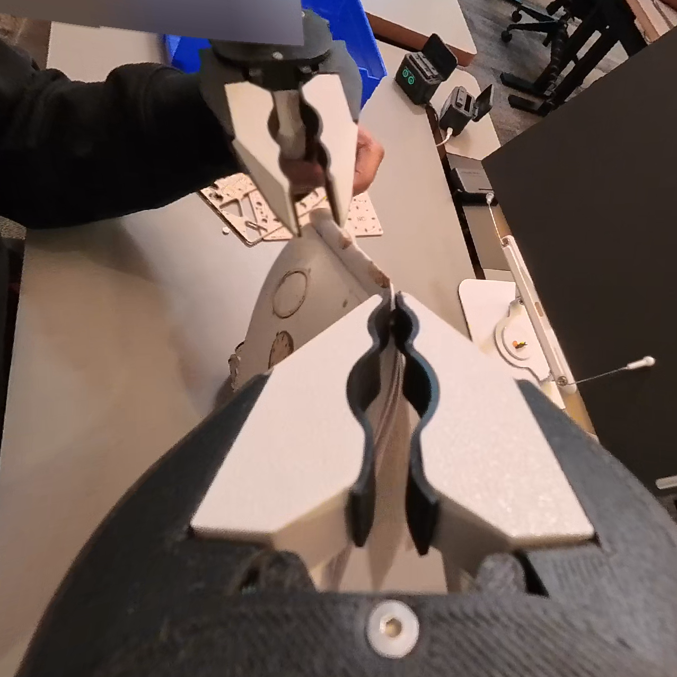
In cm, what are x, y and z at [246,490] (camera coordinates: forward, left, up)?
(7.3, 1.4, -2.5)

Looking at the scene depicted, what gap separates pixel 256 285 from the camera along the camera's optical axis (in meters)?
0.543

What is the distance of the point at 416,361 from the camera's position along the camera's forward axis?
0.330 feet

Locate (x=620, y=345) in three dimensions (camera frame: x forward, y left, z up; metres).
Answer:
(0.431, -0.312, -0.008)

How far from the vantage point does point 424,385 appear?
9.7 cm

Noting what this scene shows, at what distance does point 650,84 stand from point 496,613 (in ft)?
1.958

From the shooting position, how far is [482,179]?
760 mm

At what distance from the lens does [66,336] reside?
0.454m

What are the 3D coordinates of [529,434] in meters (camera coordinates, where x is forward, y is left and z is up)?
(0.077, -0.037, -0.018)

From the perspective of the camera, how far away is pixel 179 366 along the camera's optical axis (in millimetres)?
476

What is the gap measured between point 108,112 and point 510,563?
1.502ft

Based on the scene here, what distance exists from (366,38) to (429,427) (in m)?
0.774

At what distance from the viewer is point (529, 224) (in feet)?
1.690

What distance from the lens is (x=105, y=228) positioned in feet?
1.676

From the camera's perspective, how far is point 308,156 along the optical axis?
285mm

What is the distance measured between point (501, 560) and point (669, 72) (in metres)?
0.592
